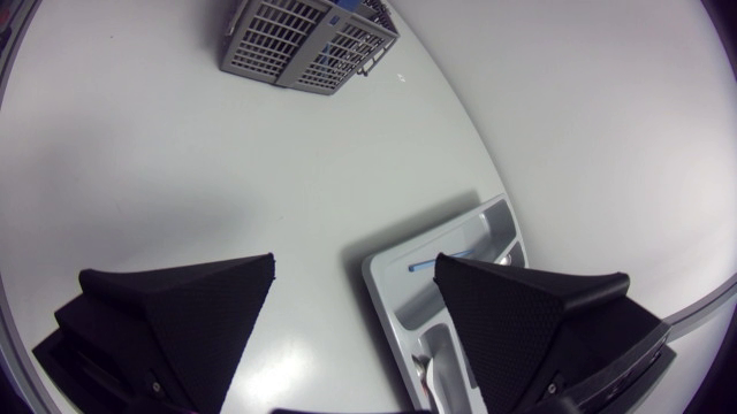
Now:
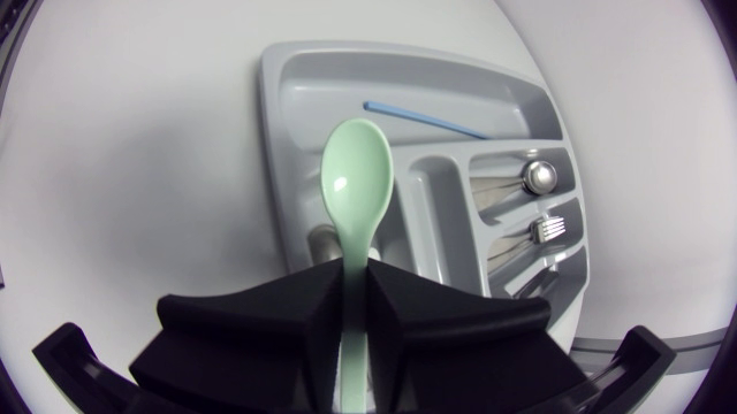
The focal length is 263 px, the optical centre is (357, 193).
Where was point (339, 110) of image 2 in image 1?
[398, 279]
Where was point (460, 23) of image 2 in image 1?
[440, 143]
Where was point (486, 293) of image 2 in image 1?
hidden
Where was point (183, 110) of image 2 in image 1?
[306, 314]
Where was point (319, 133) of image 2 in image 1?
[392, 301]
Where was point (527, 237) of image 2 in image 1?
hidden
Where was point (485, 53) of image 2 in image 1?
[458, 168]
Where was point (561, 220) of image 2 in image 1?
hidden
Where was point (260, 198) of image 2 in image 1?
[373, 355]
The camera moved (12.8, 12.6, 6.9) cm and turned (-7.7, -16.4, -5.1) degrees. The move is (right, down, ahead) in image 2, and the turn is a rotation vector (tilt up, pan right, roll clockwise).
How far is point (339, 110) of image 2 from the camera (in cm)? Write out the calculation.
Same point in image 1: (398, 279)
Lens distortion: small
With the camera's turn undone = (398, 279) rotated by (7.7, 16.4, 5.1) degrees = (471, 254)
Shift in y = 254 - 110 = 144 px
Pixels from centre = 254 - 193 = 61 px
Depth = (focal length * move down - pixels from centre * move ahead) / shift = (263 * 12.6 - 61 * 6.9) / 144 = (3313.8 - 420.9) / 144 = 2892.9 / 144 = 20.1 cm
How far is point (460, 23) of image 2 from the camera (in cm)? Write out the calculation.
Same point in image 1: (440, 143)
Lens distortion: too large to triangulate
Depth: about 30.9 cm
